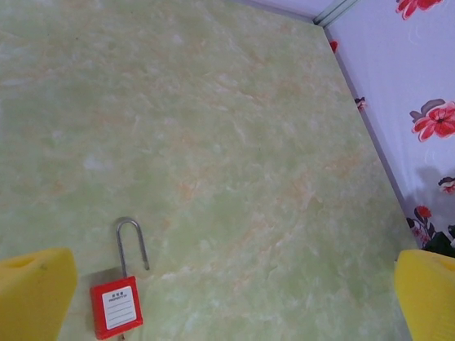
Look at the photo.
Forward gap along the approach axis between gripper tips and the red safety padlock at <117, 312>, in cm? Around 10.8 cm to go.
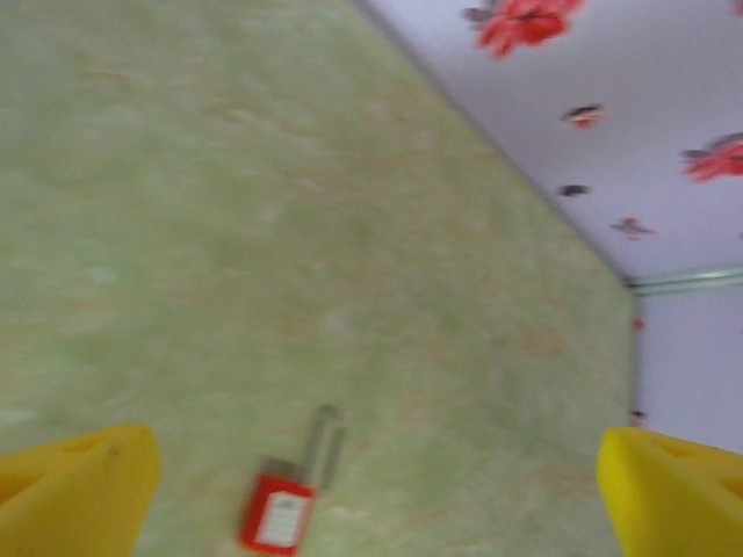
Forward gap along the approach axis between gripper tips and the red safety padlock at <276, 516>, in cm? Around 11.6 cm to go.
